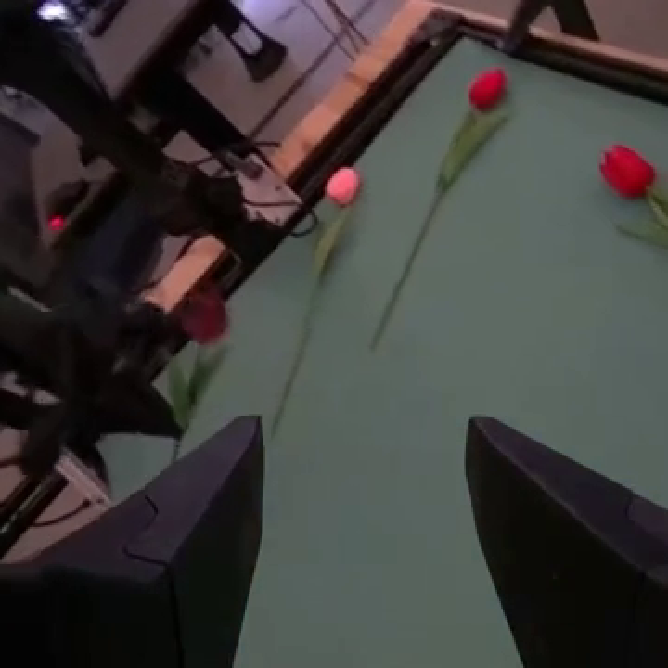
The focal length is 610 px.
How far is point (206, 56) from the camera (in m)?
3.442
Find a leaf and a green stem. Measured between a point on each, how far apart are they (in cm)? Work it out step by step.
Leaf: at (483, 123), depth ~ 64.2 cm
Green stem: at (385, 321), depth ~ 61.2 cm
Difference across the image ~ 23.9 cm
Depth difference = 64.2 - 61.2 = 3.0 cm
Straight-line distance = sqrt(difference across the image**2 + depth difference**2) = sqrt(23.9**2 + 3.0**2) = 24.1 cm
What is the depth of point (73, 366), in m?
0.478
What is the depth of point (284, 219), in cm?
78.2
